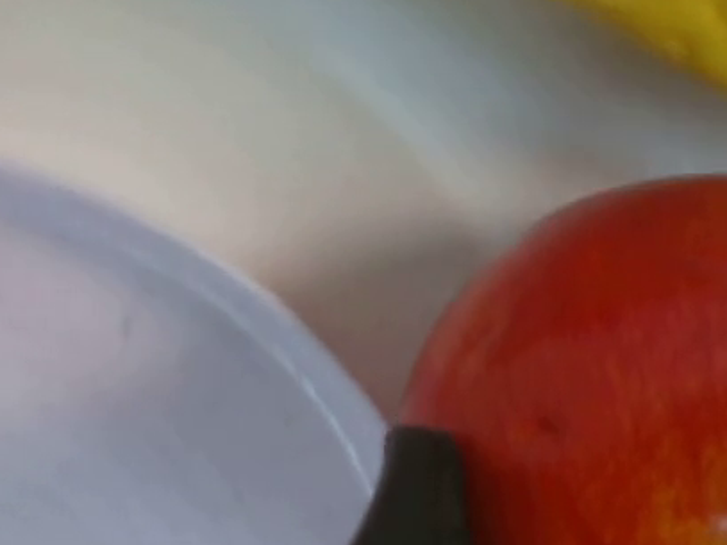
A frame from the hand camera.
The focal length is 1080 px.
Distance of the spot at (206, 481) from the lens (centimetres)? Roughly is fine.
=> I'd estimate 19 cm.
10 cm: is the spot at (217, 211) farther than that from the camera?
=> Yes.
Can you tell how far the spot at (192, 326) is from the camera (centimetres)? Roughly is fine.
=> That's 18 cm.
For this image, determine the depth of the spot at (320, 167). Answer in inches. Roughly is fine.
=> 7 in.
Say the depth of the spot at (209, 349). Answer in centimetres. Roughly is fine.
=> Around 18 cm.
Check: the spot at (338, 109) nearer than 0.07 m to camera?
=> No.
